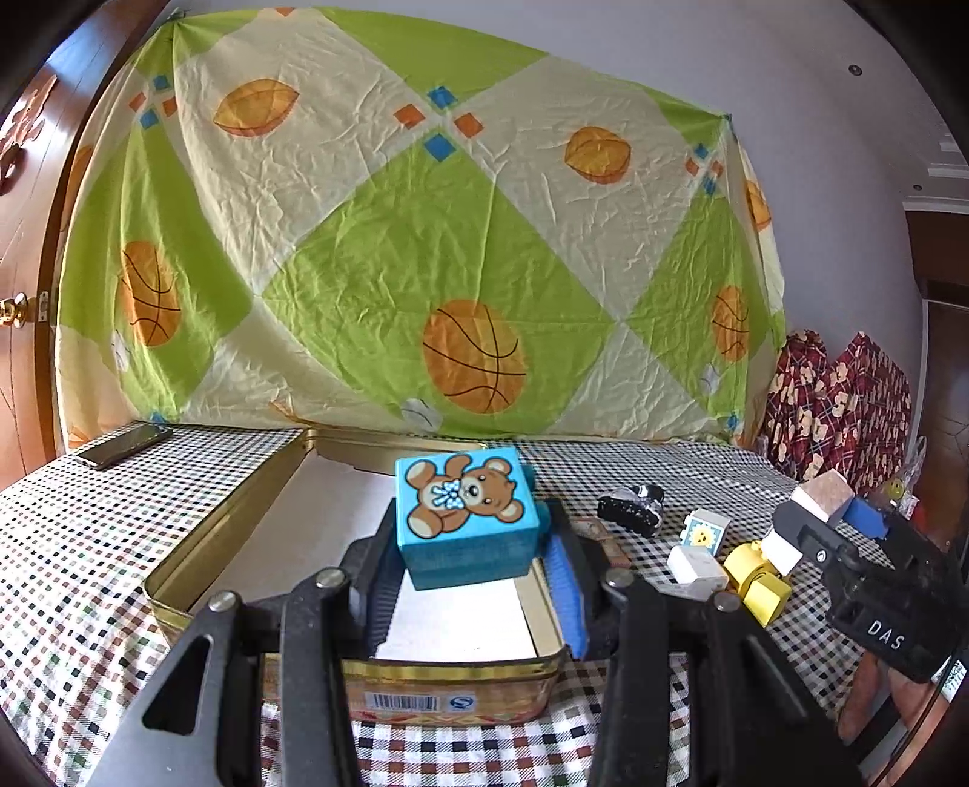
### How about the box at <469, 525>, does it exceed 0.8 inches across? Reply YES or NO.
YES

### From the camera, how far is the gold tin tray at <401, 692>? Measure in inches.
4.4 inches

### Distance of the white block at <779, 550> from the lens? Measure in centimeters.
12.9 centimeters

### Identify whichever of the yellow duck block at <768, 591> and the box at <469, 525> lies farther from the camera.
the yellow duck block

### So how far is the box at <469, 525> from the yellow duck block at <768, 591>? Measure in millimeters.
245 millimeters

